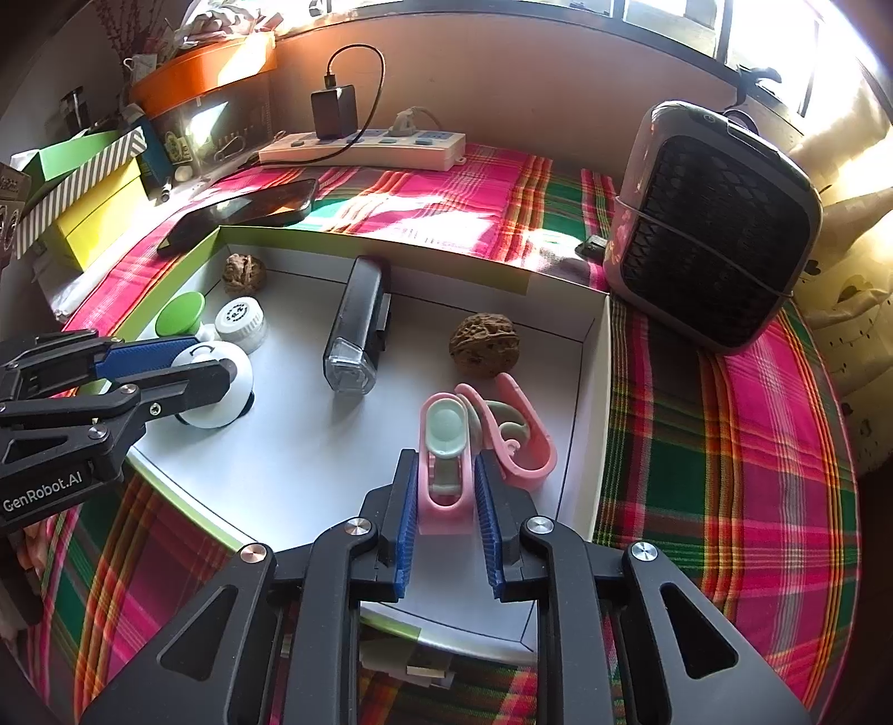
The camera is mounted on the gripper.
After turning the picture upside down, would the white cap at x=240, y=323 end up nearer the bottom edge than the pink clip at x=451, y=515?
yes
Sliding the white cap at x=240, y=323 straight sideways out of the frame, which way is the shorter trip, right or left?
left
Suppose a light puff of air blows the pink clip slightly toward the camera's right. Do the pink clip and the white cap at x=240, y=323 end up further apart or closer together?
further apart
